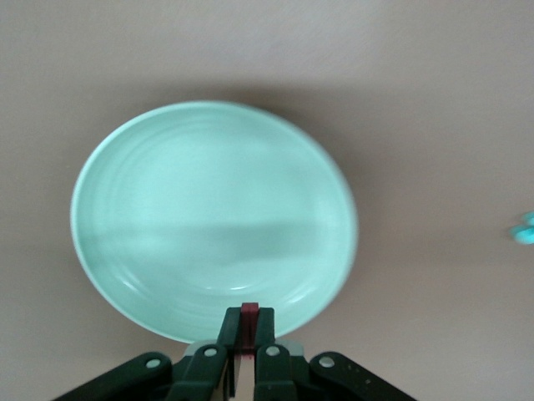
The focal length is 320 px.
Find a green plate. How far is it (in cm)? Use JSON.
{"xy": [209, 218], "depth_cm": 24.3}
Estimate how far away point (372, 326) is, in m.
0.30
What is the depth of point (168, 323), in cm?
26.3
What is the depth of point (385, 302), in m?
0.28
